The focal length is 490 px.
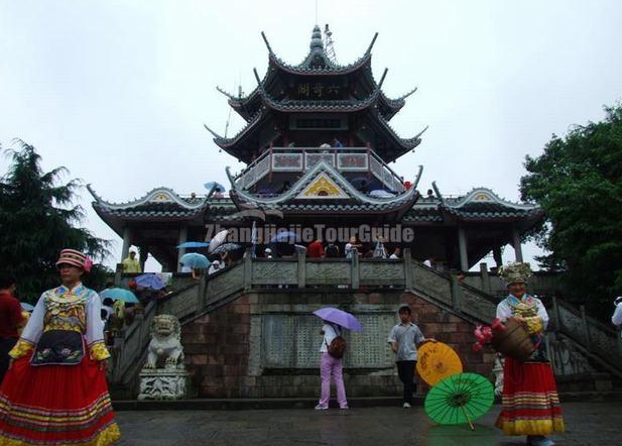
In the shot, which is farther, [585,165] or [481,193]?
[481,193]

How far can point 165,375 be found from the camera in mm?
8470

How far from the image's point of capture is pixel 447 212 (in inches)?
681

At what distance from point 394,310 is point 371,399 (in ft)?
9.15

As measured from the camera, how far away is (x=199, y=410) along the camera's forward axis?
25.9 ft

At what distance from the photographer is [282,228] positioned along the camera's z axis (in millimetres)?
15732

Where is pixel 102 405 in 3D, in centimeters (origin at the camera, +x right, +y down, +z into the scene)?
(-158, 137, 369)

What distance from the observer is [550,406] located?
13.8ft

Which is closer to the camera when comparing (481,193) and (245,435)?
(245,435)

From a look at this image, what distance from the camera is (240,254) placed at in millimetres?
17659

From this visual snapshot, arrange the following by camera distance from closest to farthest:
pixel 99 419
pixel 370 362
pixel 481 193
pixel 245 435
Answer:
pixel 99 419 < pixel 245 435 < pixel 370 362 < pixel 481 193

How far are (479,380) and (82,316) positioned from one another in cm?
375

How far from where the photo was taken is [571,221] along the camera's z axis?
10915mm

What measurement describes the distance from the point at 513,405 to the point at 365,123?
17.7 m

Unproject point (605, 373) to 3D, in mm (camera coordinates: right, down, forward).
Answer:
(5636, 2883, 9295)

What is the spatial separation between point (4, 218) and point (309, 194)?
8.37 meters

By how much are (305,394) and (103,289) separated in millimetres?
5939

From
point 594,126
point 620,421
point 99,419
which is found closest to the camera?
point 99,419

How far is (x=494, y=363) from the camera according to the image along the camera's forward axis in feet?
32.4

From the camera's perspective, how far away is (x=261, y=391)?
9825 mm

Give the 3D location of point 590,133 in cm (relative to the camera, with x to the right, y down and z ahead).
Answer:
(749, -239, 1300)

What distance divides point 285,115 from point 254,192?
3736mm

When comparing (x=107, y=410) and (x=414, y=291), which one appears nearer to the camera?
(x=107, y=410)
